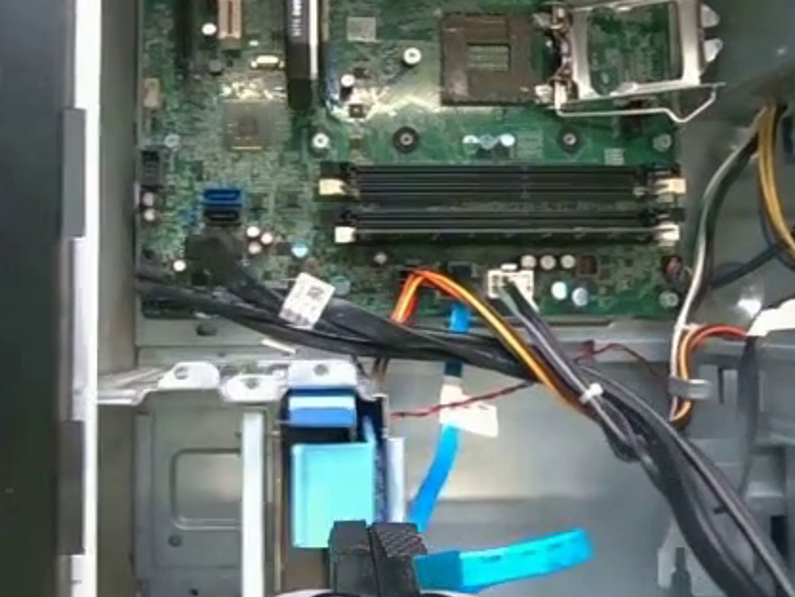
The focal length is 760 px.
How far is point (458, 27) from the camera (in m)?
0.345
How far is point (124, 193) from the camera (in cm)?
31.3
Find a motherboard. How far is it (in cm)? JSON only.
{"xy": [460, 86], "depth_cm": 34.3}
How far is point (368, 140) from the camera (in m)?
0.342
